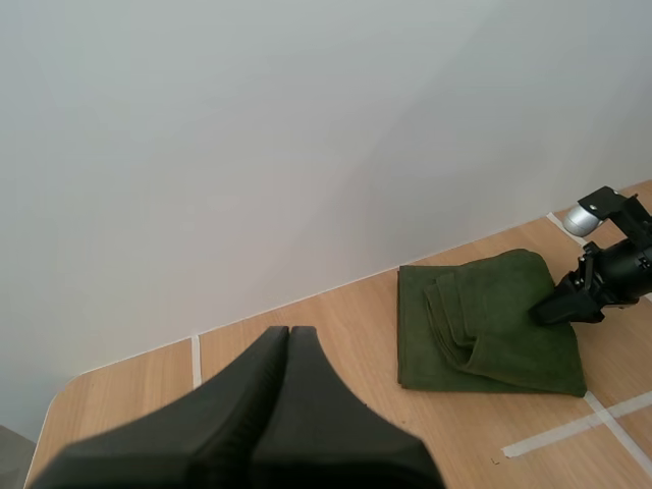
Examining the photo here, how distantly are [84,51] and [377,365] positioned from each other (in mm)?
460

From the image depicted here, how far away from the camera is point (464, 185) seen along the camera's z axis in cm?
56.9

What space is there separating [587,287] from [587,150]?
0.295 meters

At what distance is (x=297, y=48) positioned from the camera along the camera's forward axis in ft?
1.266

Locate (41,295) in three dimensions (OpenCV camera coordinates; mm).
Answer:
(-359, 66, 482)

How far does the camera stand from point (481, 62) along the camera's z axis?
452 mm

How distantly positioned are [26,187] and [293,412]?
454 millimetres

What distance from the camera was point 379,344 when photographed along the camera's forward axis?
53.7 centimetres

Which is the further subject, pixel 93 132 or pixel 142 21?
pixel 93 132

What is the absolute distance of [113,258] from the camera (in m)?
0.479

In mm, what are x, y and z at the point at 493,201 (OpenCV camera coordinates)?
(246, -64, 607)

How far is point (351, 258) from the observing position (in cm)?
59.8

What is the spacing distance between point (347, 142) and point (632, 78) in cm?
40.3

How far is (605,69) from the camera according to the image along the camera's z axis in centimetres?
50.8

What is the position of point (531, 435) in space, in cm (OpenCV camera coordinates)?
(21.2, 20.7, 42.0)

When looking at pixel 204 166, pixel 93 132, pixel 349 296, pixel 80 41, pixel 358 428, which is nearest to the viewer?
pixel 358 428

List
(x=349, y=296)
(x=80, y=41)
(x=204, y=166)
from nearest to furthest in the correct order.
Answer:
(x=80, y=41) → (x=204, y=166) → (x=349, y=296)

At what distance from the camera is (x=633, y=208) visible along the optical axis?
15.29 inches

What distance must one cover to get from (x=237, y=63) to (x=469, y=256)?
43.9cm

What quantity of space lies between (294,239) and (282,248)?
0.068ft

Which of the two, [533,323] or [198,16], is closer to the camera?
[198,16]

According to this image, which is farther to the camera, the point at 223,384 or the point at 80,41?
the point at 80,41

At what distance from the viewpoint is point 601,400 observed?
1.419 ft
